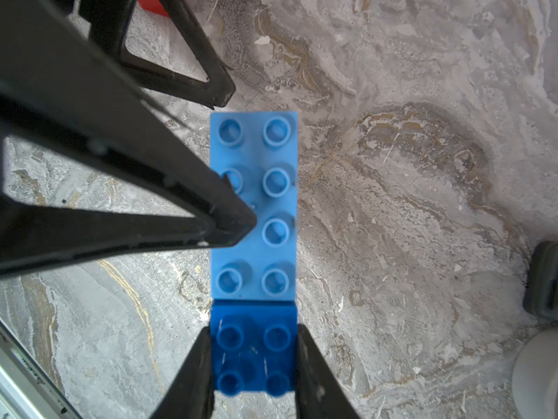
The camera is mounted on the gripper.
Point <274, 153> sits 8.6 centimetres from the camera.
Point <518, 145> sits 21.4 centimetres from the camera.
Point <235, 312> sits 8.4 centimetres from the camera.
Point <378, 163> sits 20.7 centimetres from the camera.
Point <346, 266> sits 20.8 centimetres from the camera.
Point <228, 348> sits 8.1 centimetres from the camera.
